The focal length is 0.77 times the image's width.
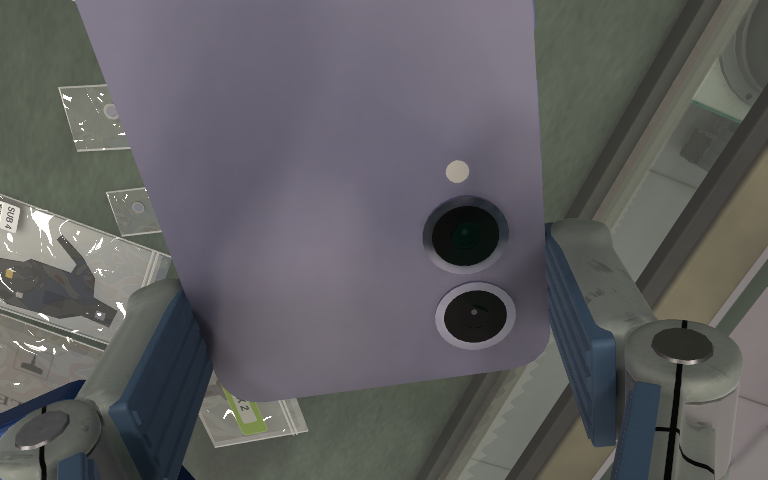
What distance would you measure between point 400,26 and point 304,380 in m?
0.080

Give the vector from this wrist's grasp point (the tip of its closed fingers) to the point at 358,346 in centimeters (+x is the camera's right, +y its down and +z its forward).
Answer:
(-0.3, 0.8, 0.7)

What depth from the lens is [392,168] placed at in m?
0.114

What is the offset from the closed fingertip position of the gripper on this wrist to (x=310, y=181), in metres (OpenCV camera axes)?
(-0.011, -0.027, -0.011)

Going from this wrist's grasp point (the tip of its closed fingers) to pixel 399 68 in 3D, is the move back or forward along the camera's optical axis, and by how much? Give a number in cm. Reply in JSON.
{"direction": "back", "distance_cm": 2.1}

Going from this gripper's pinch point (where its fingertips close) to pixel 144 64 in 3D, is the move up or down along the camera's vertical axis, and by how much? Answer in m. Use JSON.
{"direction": "up", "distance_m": 0.047}

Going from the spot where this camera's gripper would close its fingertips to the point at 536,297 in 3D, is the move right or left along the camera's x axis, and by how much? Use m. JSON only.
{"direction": "right", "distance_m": 0.035}

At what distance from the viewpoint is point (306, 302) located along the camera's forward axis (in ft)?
0.418

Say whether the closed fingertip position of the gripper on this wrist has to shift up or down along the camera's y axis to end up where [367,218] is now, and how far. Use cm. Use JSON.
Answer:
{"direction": "up", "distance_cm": 2.0}

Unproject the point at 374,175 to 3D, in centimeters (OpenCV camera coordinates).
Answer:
(-0.2, -1.2, 11.4)

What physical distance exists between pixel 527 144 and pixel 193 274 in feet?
0.236

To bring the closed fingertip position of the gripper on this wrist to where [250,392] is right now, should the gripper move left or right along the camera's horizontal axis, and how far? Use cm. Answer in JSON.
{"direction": "left", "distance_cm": 2.8}

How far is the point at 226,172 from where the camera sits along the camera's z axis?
4.49 inches

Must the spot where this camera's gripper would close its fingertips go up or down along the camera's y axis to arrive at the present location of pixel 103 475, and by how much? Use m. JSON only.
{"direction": "down", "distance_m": 0.021}

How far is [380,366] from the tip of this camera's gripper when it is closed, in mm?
16

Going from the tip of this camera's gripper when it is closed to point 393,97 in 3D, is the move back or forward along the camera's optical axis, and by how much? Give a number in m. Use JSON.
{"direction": "back", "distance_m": 0.018}

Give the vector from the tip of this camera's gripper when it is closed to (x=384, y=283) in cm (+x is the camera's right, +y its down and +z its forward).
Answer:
(0.3, -0.7, -0.1)

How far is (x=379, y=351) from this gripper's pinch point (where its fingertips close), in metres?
0.012

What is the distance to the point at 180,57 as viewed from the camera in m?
0.105

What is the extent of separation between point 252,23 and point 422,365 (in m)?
0.079
